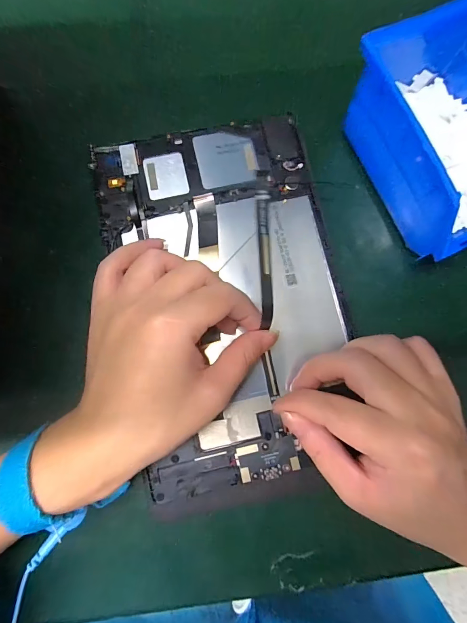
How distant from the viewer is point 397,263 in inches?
10.35

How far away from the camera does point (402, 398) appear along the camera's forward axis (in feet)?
0.545

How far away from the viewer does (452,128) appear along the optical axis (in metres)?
0.249

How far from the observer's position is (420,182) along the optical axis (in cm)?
21.1

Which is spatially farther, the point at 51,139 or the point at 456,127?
the point at 51,139

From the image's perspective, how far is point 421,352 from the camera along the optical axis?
0.602 ft

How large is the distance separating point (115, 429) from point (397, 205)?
240 mm

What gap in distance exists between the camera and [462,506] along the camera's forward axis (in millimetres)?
164

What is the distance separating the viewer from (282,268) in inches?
8.89

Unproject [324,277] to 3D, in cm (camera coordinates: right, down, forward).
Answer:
(6.2, -2.3, 22.2)

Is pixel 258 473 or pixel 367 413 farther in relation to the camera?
pixel 258 473

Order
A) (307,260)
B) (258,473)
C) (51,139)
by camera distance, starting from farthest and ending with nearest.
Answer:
1. (51,139)
2. (307,260)
3. (258,473)

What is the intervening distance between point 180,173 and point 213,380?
149mm

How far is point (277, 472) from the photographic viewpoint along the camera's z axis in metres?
0.201

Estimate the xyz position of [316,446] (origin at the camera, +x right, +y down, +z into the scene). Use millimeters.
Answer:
(47, 76, 183)

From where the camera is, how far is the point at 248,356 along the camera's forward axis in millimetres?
189

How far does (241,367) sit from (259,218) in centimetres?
8.2

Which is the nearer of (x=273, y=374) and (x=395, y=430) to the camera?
(x=395, y=430)

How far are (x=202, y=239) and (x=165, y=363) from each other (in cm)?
10.2

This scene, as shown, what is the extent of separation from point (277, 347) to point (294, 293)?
0.039 meters

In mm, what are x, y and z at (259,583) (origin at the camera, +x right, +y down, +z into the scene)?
(17, 184, 219)

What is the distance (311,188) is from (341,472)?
184mm

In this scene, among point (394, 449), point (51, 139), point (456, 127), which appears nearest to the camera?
point (394, 449)
